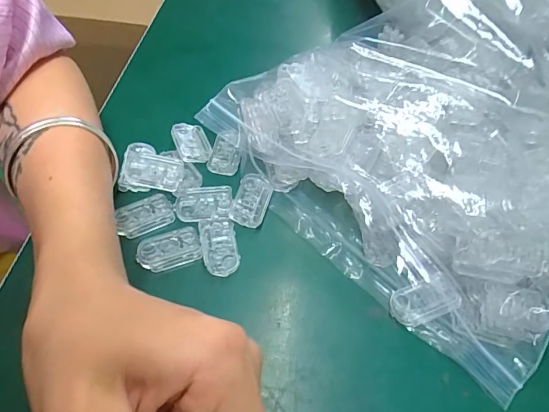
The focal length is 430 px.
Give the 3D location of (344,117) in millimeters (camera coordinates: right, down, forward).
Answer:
(44, -56, 268)

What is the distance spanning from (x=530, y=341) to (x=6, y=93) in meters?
0.320

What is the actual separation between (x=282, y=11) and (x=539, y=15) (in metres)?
0.211

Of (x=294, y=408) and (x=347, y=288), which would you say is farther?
(x=347, y=288)

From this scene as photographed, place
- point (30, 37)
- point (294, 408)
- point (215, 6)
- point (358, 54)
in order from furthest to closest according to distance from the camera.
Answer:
point (215, 6), point (358, 54), point (30, 37), point (294, 408)

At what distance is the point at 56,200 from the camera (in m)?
0.191

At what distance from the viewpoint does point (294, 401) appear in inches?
8.51

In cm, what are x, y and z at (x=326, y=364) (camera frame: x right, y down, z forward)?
(2.7, 8.4, 22.6)

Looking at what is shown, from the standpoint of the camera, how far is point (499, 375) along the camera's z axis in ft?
0.737

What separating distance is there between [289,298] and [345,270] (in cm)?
3.8

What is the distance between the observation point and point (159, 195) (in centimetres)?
27.5

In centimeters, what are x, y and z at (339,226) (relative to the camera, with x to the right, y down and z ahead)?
(4.2, 1.3, 27.4)

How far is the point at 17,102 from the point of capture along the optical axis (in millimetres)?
242

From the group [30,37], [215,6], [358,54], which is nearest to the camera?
[30,37]

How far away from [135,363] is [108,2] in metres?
1.298

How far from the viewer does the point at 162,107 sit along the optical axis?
0.313 metres

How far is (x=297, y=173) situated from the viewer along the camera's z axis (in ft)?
0.903

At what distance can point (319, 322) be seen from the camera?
0.788 ft

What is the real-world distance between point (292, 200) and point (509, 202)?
0.417 ft

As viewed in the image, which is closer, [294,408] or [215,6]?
[294,408]

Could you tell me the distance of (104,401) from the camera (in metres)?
0.123

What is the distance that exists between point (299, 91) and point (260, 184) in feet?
0.213
